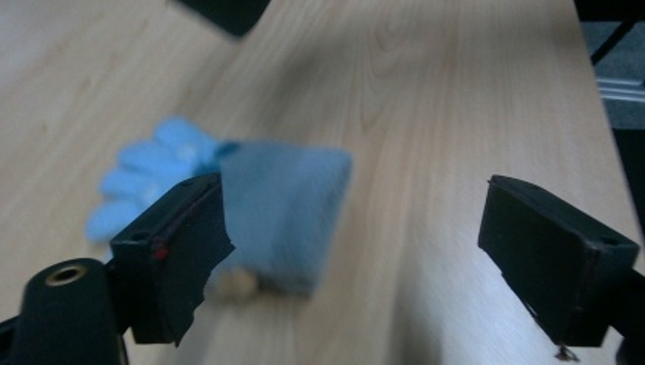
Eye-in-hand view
farther of the surface at <613, 63> and the surface at <300, 239> - The surface at <613, 63>.
the surface at <312, 239> distance from the surface at <613, 63> - 142 cm.
camera depth of the blurred glove @ <281, 211> - 15 cm.
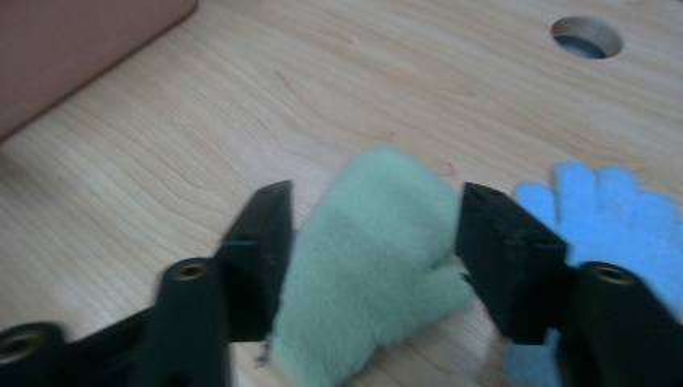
farther of the blue glove @ <612, 212> and the surface at <92, 76> - The surface at <92, 76>.
the blue glove @ <612, 212> distance from the surface at <92, 76> - 33 cm.
camera depth of the green mitten @ <366, 266> - 16 cm.
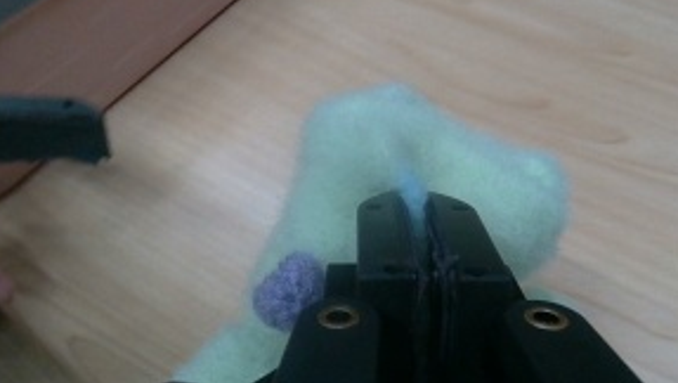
the surface at <265, 209> distance from the surface at <161, 346> - 7 cm.
camera depth of the surface at <38, 360> - 21 cm.
